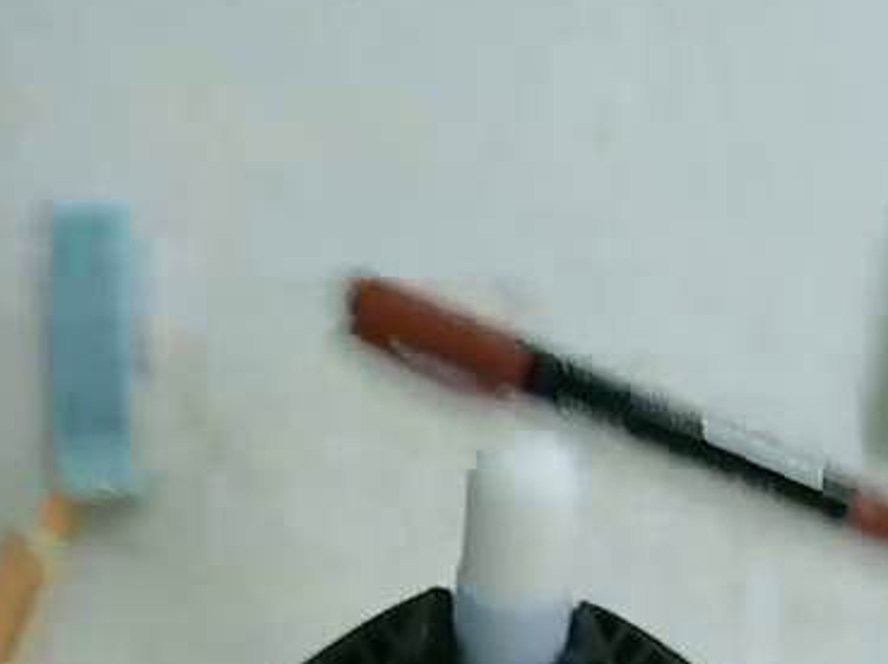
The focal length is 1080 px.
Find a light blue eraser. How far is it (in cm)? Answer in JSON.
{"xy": [90, 234], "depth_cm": 23.1}
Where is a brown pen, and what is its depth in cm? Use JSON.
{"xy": [395, 318], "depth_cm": 23.4}
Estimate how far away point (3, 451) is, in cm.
22.9
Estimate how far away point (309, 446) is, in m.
0.234
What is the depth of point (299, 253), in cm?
23.4
